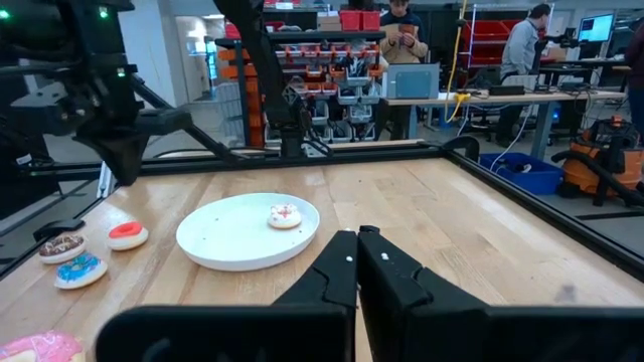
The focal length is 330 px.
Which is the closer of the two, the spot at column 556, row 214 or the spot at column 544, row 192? the spot at column 556, row 214
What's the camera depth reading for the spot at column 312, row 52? 2.27 meters
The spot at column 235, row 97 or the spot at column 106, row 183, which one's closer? the spot at column 106, row 183
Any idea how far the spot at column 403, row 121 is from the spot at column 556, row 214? 2.10 meters
